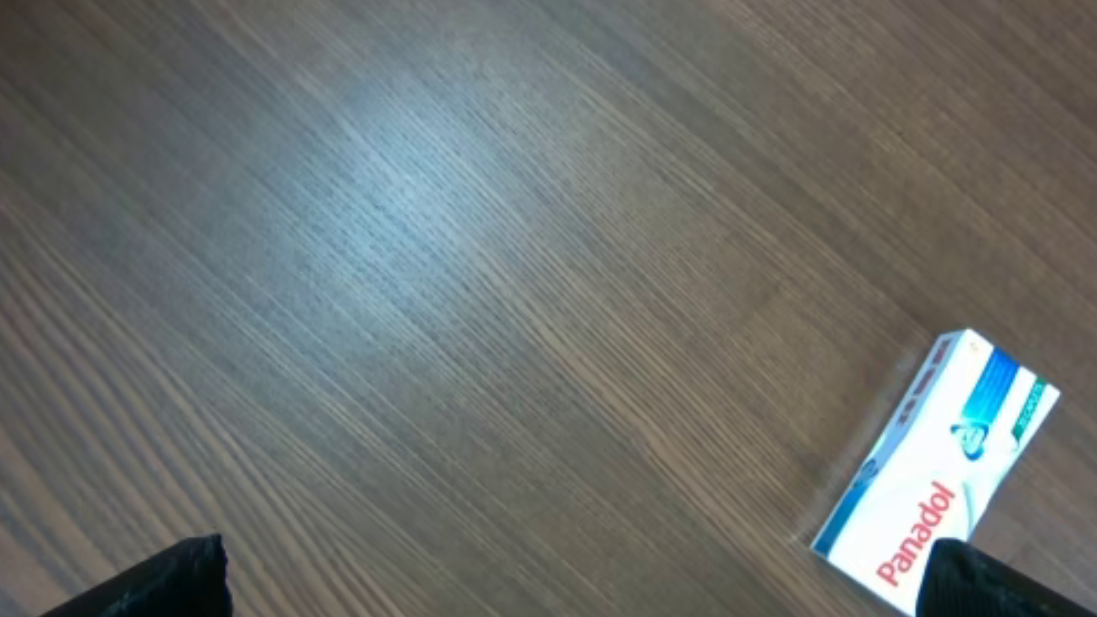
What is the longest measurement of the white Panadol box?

Approximately 119 mm.

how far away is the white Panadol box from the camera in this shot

Its depth is about 309 mm.

